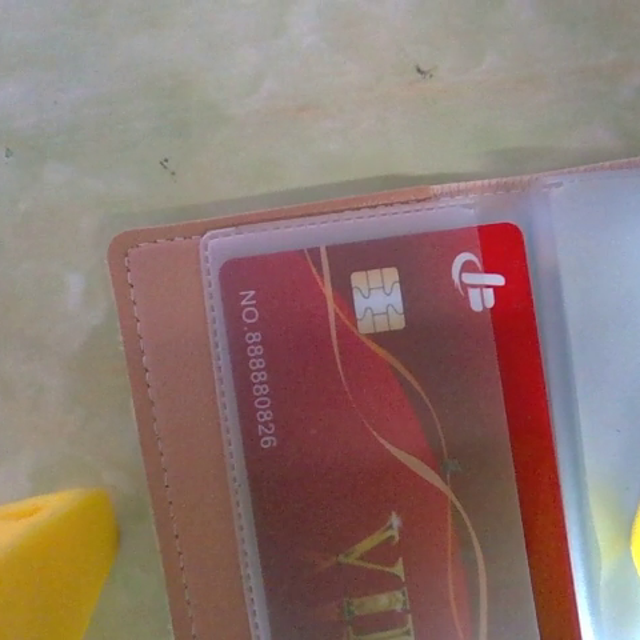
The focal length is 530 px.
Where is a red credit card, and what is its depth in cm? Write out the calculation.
Pixel: (399, 492)
Edges: (241, 469), (550, 429)
Size in pixels = √((550 - 241)² + (469 - 429)²) = 312 px
True size ≈ 5.5 cm
Depth = focal length · true size / size in pixels = 530 · 5.5 / 312 = 9.3 cm
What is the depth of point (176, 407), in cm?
9.2
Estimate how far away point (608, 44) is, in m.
0.107
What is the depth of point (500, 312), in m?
0.094
